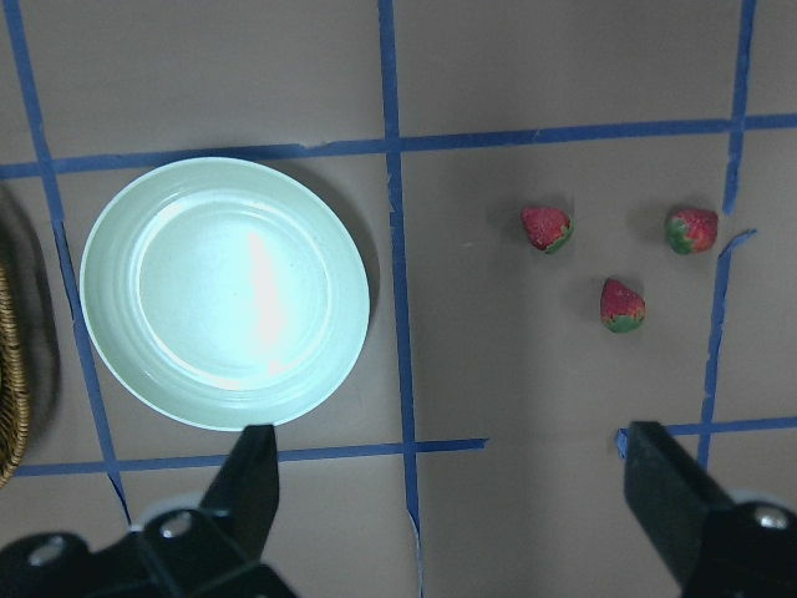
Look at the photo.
Exceeds 20 millimetres in width: the strawberry at (549,227)? yes
The plate — depth in mm? about 418 millimetres
Hey, how wide's the plate in mm? about 198 millimetres
